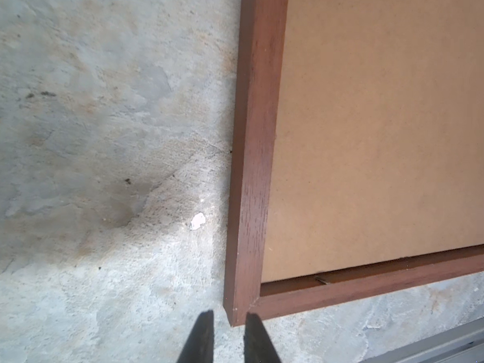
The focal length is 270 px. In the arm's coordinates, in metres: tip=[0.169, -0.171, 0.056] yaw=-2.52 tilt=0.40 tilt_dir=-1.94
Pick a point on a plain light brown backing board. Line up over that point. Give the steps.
Plain light brown backing board: at (460, 21)
Where the gripper would land: (196, 247)
Gap right in the picture ≈ 0.148 m
Gap up in the picture ≈ 0.108 m
Picture right, in the arm's axes = (cos(yaw), sin(yaw)) = (cos(-2.52), sin(-2.52)) = (-0.813, -0.582)
Picture up, in the arm's axes = (-sin(yaw), cos(yaw)) = (0.582, -0.813)
Move = gap right · picture right + gap up · picture up = 0.148 · (-0.813, -0.582) + 0.108 · (0.582, -0.813) = (-0.057, -0.174) m
Target = tip + move = (0.169, -0.171) + (-0.057, -0.174) = (0.112, -0.345) m
Length of the move = √((-0.057)² + (-0.174)²) = 0.183 m
Already lined up (within 0.02 m)? 0.183 ≥ 0.02, so no
